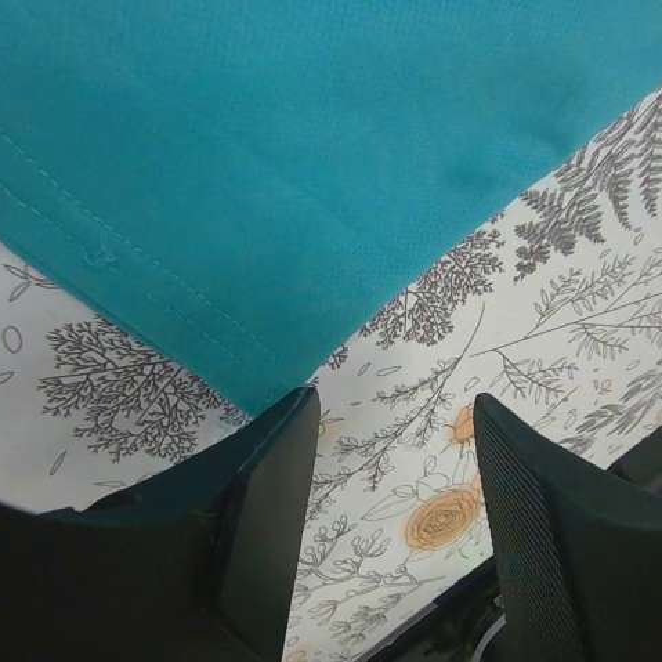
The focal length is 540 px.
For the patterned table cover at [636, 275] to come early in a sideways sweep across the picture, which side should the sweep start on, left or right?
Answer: Right
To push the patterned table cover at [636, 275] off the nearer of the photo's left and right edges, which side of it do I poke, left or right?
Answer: Left
